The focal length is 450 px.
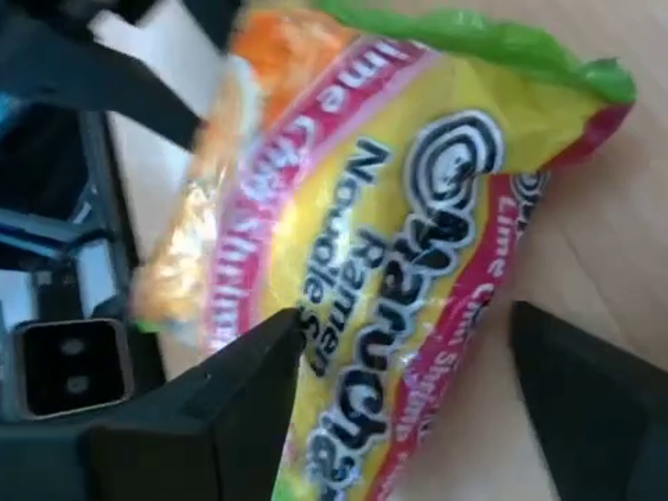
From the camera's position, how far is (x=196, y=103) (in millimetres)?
214

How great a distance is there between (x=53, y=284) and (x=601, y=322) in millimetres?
237

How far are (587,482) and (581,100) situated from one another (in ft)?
0.217

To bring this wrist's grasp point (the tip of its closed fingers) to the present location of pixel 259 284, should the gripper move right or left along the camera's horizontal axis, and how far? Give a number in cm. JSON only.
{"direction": "left", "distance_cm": 3.4}

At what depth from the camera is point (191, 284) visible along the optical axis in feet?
0.397

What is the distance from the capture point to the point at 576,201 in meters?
0.095

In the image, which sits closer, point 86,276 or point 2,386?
point 2,386

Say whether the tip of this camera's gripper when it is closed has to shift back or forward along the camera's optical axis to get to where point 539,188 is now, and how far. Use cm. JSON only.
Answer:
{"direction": "back", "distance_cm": 2.1}

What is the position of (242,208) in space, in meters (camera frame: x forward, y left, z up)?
(0.108, 0.021, 0.010)

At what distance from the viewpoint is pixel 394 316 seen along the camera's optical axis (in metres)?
0.087

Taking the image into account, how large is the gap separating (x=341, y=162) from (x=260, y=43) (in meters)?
0.043

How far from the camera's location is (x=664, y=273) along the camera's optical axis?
0.272 feet

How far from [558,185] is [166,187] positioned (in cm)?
18.9

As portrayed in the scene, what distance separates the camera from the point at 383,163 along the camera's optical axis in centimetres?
8.5

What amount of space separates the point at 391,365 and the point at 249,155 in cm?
5.8

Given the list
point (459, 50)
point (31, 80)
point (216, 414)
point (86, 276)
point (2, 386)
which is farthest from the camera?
point (86, 276)

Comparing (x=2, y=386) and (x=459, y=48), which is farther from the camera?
(x=2, y=386)

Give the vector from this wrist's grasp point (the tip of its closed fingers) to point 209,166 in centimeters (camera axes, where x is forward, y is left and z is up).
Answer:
(1.1, 4.9, 4.0)

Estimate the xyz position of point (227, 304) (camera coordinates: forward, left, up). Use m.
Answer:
(0.110, 0.025, -0.013)

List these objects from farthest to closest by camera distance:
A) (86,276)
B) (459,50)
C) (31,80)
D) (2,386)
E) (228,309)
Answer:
(86,276)
(2,386)
(31,80)
(228,309)
(459,50)

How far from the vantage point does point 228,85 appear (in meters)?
0.118

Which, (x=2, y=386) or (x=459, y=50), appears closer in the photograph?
(x=459, y=50)

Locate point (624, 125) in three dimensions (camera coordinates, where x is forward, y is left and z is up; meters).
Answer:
(0.089, -0.060, 0.026)

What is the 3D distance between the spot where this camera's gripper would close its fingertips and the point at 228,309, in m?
0.042

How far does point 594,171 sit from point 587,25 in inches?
1.27

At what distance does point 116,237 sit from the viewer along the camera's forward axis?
0.850ft

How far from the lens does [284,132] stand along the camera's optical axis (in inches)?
4.00
